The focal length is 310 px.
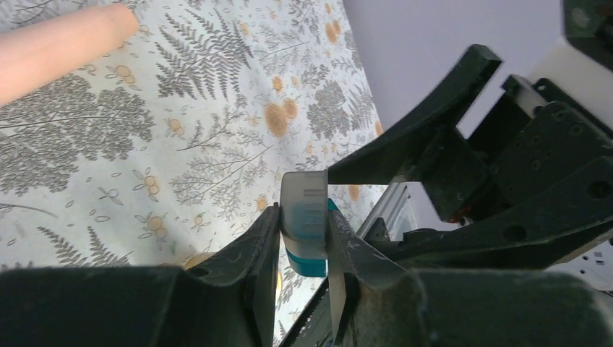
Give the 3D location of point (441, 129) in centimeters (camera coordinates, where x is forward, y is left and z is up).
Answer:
(19.4, -8.3, 3.0)

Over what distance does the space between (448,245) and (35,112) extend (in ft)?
0.887

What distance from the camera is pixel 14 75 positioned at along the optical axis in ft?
0.596

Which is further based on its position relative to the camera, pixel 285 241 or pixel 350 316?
pixel 285 241

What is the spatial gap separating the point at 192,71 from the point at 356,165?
0.216 meters

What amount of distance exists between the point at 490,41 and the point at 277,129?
1.609 feet

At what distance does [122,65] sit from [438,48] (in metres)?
0.613

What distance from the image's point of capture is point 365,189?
61.0 centimetres

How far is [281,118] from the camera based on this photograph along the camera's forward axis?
1.412ft

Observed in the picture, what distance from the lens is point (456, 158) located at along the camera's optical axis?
19.9cm

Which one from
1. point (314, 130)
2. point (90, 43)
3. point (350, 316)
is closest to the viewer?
point (350, 316)

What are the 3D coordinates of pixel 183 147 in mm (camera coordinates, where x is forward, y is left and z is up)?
(298, 120, 28)

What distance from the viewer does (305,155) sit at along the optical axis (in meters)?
0.462

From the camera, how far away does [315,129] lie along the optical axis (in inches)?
19.53

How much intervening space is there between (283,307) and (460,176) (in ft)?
0.885

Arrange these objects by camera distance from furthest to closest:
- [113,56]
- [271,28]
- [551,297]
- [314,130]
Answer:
[314,130], [271,28], [113,56], [551,297]

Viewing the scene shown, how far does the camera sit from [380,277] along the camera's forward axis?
0.070m

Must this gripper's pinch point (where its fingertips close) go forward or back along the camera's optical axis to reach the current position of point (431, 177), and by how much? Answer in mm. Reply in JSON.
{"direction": "forward", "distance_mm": 72}

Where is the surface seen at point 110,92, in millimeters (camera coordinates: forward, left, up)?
(251, 160, 68)

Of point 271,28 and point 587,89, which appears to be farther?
point 271,28

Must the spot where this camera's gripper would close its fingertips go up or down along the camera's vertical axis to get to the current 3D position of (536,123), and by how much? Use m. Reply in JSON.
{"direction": "up", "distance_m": 0.045}

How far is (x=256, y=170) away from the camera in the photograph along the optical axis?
1.230ft

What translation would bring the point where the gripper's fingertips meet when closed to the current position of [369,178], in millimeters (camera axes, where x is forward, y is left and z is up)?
(68, -45, 18)

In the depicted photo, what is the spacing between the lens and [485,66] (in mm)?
168

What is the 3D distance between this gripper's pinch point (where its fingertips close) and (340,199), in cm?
37.9

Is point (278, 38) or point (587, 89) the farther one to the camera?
point (278, 38)

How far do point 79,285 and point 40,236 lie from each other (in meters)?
0.226
